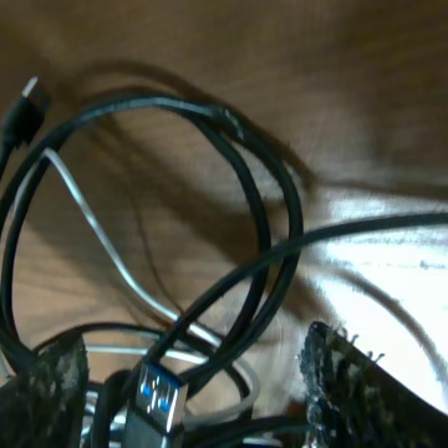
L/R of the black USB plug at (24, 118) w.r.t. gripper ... Left.
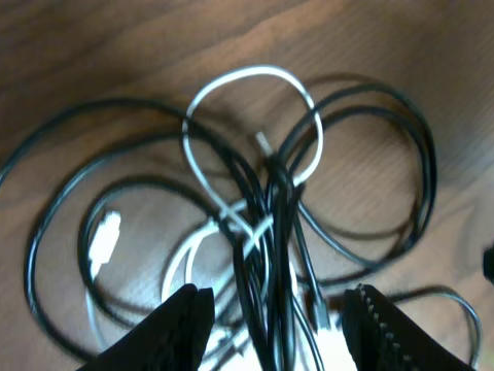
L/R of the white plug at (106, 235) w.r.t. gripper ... Left.
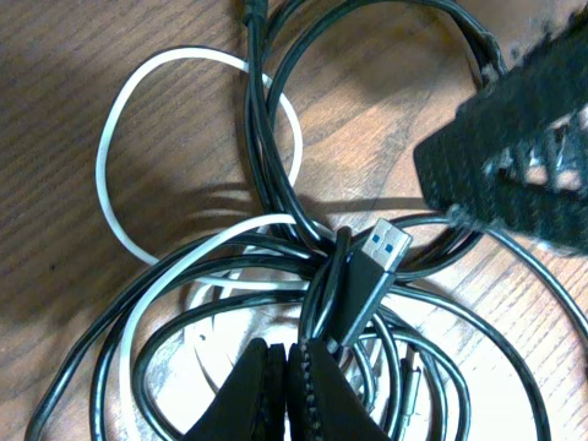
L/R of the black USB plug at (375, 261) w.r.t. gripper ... Right.
